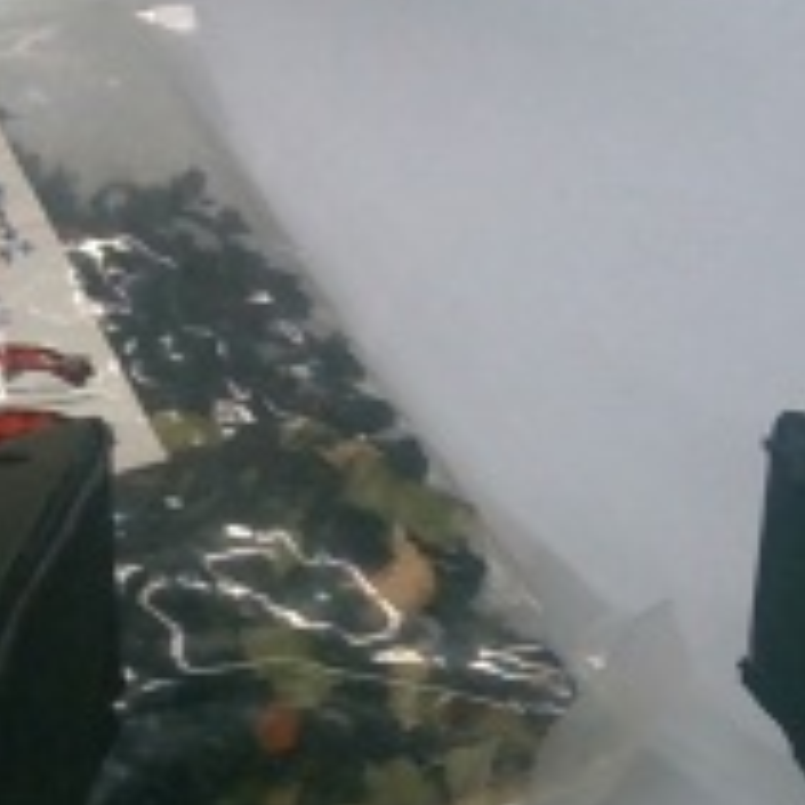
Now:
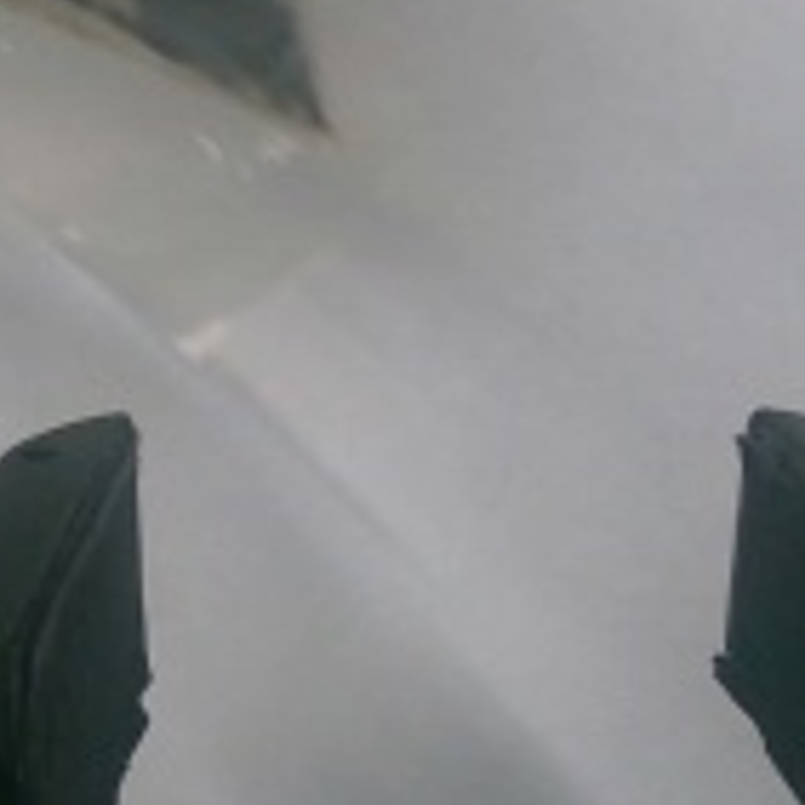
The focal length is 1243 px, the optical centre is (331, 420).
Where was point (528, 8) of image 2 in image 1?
[327, 252]
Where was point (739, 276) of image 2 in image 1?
[522, 444]
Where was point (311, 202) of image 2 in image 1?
hidden
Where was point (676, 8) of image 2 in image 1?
[448, 236]
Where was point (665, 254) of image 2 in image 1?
[460, 434]
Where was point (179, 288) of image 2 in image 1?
hidden
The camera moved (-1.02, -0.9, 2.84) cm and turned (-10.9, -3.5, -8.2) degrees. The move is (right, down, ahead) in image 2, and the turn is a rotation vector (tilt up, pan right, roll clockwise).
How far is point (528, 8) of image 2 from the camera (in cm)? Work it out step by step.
In image 1: (327, 252)
Lens distortion: small
Without the rotation = (327, 252) rotated by (10.9, 3.5, 8.2) degrees = (447, 9)
Disparity in x = 447 − 528 = -81 px
Pixels from centre = 447 − 331 = 116 px
Depth = (focal length × move right − pixels from centre × move ahead) / disparity = (1243 × (-1.02) − 116 × 2.84) / (-81) = (-1267.86 − 329.44) / (-81) = -1597.3 / (-81) = 19.7 cm
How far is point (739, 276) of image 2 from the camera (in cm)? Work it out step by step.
In image 1: (522, 444)
Lens distortion: small
Without the rotation = (522, 444) rotated by (10.9, 3.5, 8.2) degrees = (615, 239)
Disparity in x = 615 − 739 = -124 px
Pixels from centre = 615 − 331 = 284 px
Depth = (focal length × move right − pixels from centre × move ahead) / disparity = (1243 × (-1.02) − 284 × 2.84) / (-124) = (-1267.86 − 806.56) / (-124) = -2074.42 / (-124) = 16.7 cm
